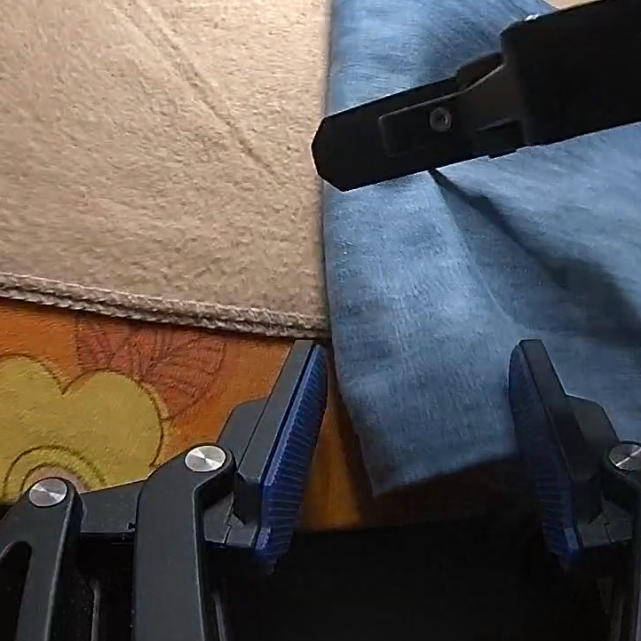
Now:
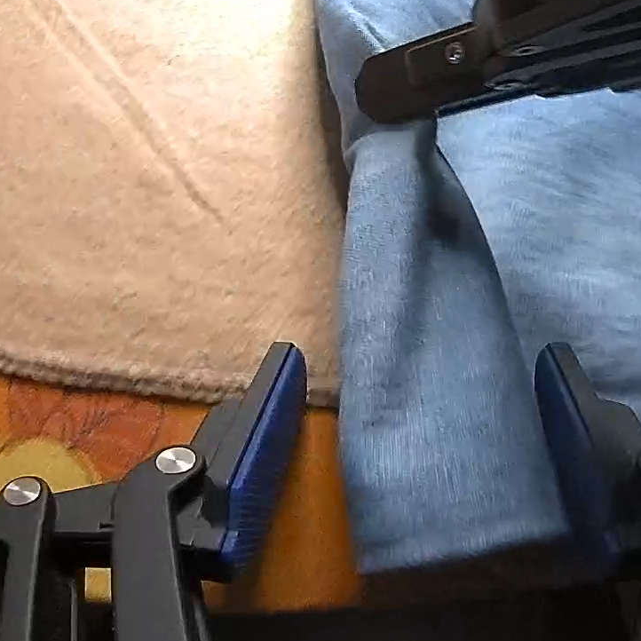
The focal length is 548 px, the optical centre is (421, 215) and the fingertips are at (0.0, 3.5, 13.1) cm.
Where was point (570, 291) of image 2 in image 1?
[569, 251]
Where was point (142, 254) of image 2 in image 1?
[202, 202]
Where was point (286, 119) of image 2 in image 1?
[325, 85]
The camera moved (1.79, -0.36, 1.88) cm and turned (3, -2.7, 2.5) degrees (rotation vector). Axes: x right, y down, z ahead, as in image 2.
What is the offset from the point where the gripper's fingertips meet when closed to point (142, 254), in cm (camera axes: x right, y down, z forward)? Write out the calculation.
In image 1: (202, 202)
Lens distortion: too large to triangulate
Estimated depth ≈ 12.8 cm
Right of the camera ≈ -7.2 cm
Down from the camera ≈ 1.0 cm
Offset = (right, down, depth) − fingertips = (-7.2, 1.0, 12.8) − (0.0, 3.5, 13.1) = (-7.2, -2.5, -0.3) cm
Between the fingers? no
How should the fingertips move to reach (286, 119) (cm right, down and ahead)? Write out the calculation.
In image 1: (325, 85)
Lens distortion: small
Without the rotation = (325, 85) rotated by (-3, 2.7, -2.5) degrees = (347, 119)
Parallax in x = 347 − 286 = 61 px
Pixels from centre = 347 − 421 = -74 px
Depth = (focal length × move right − pixels from centre × move ahead) ÷ parallax = (548 × 1.79 − (-74) × 1.88) ÷ 61 = (980.92 − (-139.12)) ÷ 61 = 1120.04 ÷ 61 = 18.4 cm
Right of the camera ≈ -4.7 cm
Down from the camera ≈ -3.3 cm
Offset = (right, down, depth) − fingertips = (-4.7, -3.3, 18.4) − (0.0, 3.5, 13.1) = (-4.7, -6.8, 5.3) cm
Between the fingers? no
